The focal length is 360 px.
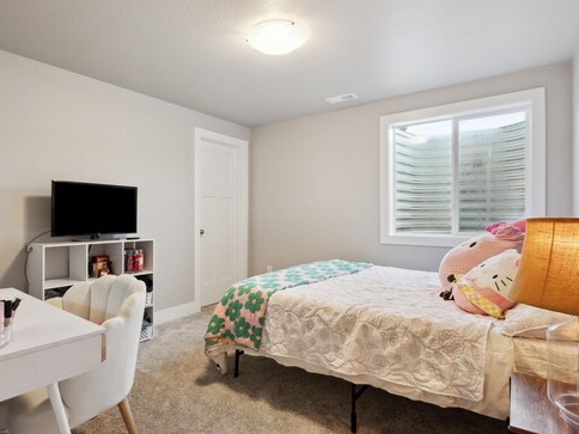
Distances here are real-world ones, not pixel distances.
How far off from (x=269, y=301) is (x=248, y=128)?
3191 millimetres

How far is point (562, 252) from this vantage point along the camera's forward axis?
3.51 ft

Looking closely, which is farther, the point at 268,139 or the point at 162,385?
the point at 268,139

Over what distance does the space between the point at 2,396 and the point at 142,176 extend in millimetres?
2828

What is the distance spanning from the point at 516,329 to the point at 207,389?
6.06ft

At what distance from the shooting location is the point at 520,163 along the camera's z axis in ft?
11.3

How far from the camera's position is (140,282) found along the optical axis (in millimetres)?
1710

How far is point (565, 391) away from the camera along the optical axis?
1.31 meters

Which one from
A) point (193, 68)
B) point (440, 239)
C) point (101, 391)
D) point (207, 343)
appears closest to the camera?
point (101, 391)

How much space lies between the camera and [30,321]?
1357mm

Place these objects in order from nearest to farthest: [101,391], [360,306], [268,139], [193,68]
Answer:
[101,391] < [360,306] < [193,68] < [268,139]

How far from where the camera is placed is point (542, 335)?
168 centimetres

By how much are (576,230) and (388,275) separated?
210 centimetres

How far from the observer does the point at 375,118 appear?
13.2 ft

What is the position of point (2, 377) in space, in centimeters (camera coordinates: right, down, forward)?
(-88, 49, 104)

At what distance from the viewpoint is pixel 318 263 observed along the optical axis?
3.60 metres

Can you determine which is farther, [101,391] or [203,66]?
[203,66]

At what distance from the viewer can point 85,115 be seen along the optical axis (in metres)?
3.11

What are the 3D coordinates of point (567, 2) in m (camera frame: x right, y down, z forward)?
(1.64, -1.27, 2.23)

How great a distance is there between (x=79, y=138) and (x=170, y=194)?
3.62 feet

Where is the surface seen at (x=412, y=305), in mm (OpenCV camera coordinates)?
(710, 517, 2161)

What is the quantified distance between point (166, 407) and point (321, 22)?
2624mm
